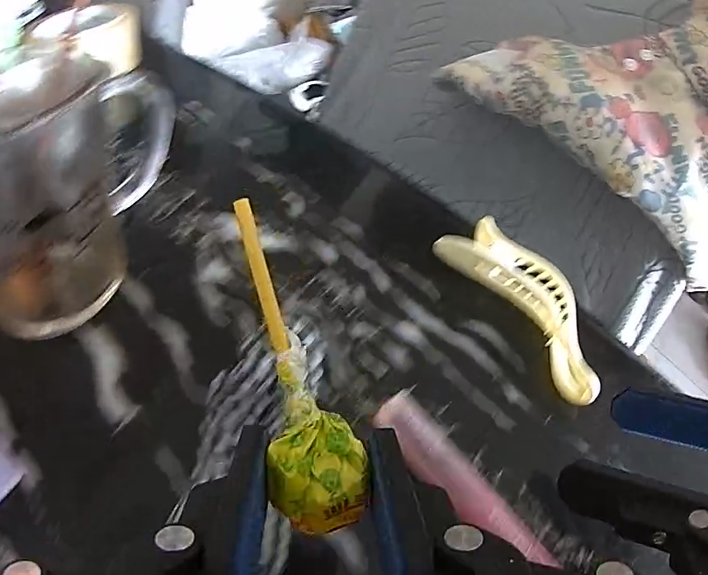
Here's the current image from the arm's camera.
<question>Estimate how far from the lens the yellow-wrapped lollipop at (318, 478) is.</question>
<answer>~0.101 metres</answer>
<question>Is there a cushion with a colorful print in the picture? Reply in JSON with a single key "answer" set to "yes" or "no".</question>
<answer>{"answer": "yes"}</answer>
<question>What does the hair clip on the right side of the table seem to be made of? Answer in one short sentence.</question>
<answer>It seems to be made of plastic.</answer>
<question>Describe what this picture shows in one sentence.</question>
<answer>A gripper is positioned around a lollipop in a yellow and green wrapper over a dark, marble-patterned table, with a pale yellow hair clip, a pink stick-like object and a clear mug nearby, and a printed cushion on a grey seat behind.</answer>
